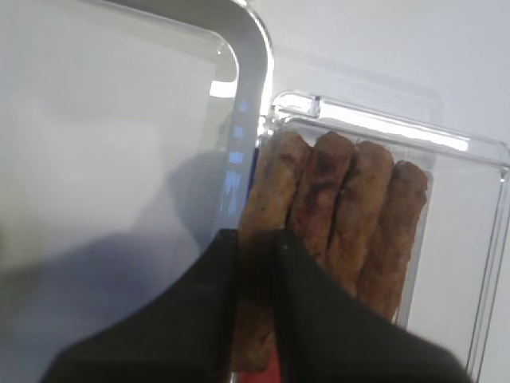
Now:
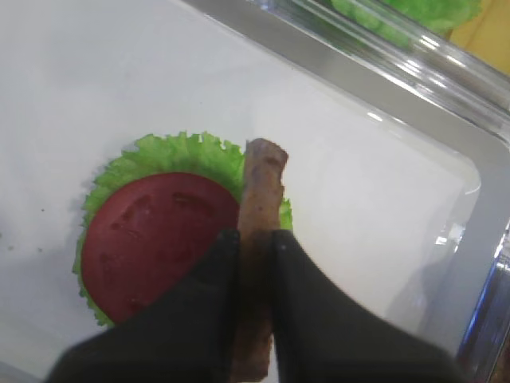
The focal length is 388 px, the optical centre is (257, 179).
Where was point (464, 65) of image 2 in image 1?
out of view
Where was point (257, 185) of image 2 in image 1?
moved
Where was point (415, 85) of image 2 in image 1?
out of view
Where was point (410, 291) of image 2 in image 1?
[178, 218]
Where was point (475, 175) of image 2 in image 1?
[229, 53]
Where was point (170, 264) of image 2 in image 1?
out of view
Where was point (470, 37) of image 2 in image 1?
out of view
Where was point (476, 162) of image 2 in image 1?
[225, 36]
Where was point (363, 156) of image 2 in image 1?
[63, 63]
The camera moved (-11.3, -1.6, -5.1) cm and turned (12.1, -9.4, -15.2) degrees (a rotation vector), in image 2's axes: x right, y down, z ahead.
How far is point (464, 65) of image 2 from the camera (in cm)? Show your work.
Same point in image 1: out of view, so can't triangulate
Depth by eye ≈ 20.4 cm
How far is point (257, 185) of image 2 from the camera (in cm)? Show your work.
Same point in image 1: it moved, so can't triangulate
Depth by eye ≈ 13.3 cm
